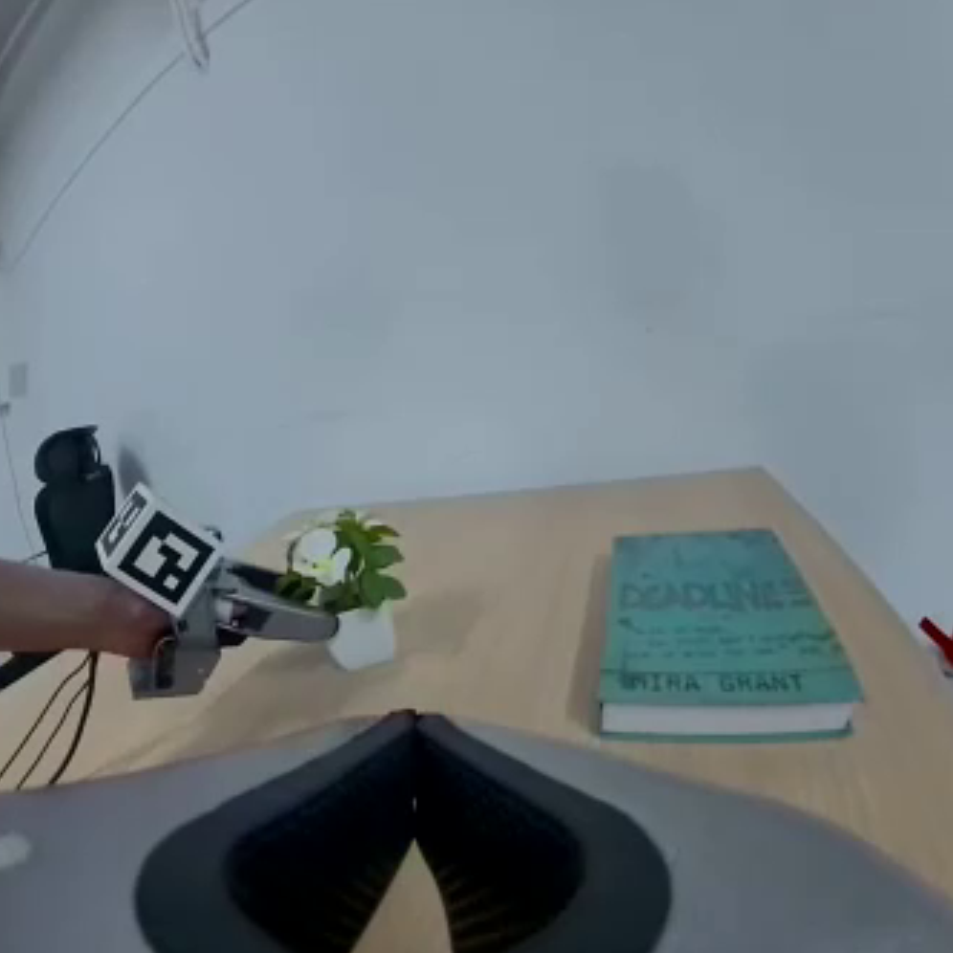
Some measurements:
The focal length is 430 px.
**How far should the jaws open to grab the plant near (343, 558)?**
10 cm

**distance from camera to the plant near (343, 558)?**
36 cm

